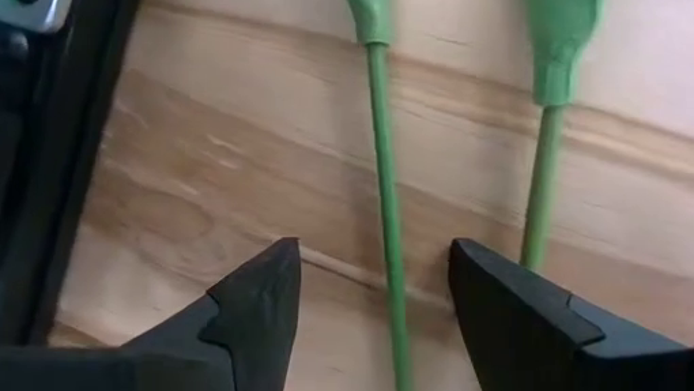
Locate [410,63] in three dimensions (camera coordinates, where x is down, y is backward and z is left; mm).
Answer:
(-34, -114, -16)

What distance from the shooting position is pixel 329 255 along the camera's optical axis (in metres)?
0.123

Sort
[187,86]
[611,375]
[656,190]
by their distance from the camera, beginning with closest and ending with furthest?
1. [611,375]
2. [656,190]
3. [187,86]

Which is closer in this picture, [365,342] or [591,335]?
[591,335]

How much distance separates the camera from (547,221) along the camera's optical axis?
4.18 inches

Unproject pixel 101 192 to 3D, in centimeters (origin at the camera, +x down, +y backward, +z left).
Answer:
(-0.1, -13.7, 7.8)

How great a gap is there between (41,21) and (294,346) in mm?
105

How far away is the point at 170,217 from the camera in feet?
0.436

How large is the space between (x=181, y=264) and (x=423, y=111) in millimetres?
84

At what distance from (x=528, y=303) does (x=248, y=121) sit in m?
0.087

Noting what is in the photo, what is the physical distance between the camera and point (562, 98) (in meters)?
0.098

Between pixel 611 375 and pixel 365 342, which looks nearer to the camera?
pixel 611 375

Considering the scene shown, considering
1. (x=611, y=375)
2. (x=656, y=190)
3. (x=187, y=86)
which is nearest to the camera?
(x=611, y=375)

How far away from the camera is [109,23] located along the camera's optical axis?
0.385ft

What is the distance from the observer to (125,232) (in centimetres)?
13.7

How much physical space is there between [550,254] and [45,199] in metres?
0.131

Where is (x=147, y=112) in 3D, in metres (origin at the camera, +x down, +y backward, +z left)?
(-0.025, -0.132, 0.061)

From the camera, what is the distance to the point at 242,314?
0.220 feet

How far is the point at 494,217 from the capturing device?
0.113 meters

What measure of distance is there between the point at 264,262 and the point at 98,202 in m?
0.081

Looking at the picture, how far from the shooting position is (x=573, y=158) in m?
0.108

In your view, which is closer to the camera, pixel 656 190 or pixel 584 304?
pixel 584 304

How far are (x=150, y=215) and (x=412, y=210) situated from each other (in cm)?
8.0
